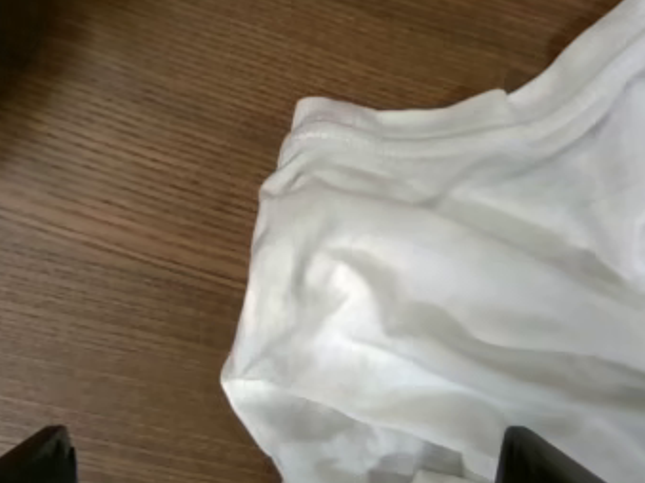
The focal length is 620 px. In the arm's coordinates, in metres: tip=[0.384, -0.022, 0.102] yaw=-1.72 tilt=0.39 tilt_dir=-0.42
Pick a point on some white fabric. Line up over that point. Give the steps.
White fabric: pixel (581, 257)
Where the gripper would land: (253, 315)
Error right in the picture ≈ 0.115 m
Error up in the picture ≈ 0.018 m
Picture right, in the arm's axes = (cos(yaw), sin(yaw)) = (cos(-1.72), sin(-1.72)) = (-0.149, -0.989)
Picture up, in the arm's axes = (-sin(yaw), cos(yaw)) = (0.989, -0.149)
Move = error right × picture right + error up × picture up = 0.115 × (-0.149, -0.989) + 0.018 × (0.989, -0.149) = (0.001, -0.116) m
New position = tip + move = (0.384, -0.022) + (0.001, -0.116) = (0.385, -0.138) m
Length of the move = √(0.001² + (-0.116)²) = 0.116 m
Lined up before moving (within 0.02 m)? 0.116 ≥ 0.02, so no
